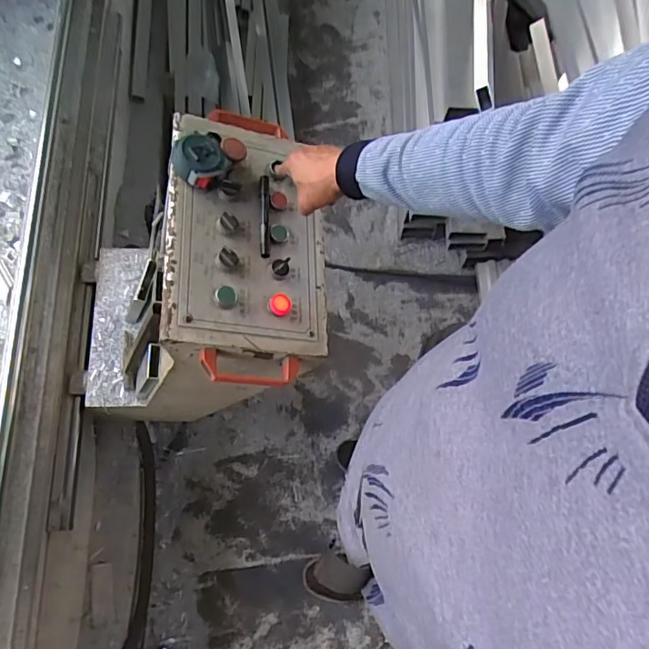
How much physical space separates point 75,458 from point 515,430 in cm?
99.2

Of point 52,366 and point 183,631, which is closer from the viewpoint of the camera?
point 52,366

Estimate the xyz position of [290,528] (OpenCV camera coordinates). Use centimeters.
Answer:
(-9.1, 53.4, 131.7)

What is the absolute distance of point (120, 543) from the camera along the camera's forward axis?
3.738ft

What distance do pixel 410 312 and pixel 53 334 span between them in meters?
0.993

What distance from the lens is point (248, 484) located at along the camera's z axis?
1.364 metres

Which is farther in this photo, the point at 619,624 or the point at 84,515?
the point at 84,515

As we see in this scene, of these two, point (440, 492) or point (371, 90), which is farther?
point (371, 90)

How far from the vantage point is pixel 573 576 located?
0.660 feet

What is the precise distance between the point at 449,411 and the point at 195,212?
1.747ft

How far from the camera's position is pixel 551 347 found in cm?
24.8

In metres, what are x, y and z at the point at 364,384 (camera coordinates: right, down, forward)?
(0.109, 0.178, 1.498)

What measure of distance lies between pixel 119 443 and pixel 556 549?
1166 mm

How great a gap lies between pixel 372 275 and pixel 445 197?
3.547 ft

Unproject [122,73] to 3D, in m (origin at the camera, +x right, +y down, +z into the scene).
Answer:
(-0.655, -0.804, 1.673)

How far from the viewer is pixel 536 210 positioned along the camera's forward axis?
1.629 feet

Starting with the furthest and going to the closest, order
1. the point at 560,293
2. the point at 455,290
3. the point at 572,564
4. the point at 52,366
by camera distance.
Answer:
the point at 455,290 → the point at 52,366 → the point at 560,293 → the point at 572,564

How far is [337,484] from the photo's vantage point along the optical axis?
1369 millimetres

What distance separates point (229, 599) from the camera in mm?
1239

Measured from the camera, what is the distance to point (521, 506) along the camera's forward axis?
0.241 meters

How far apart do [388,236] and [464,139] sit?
3.853 ft

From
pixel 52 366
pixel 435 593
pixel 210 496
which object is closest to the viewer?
pixel 435 593

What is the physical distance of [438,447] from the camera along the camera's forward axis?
0.319 meters
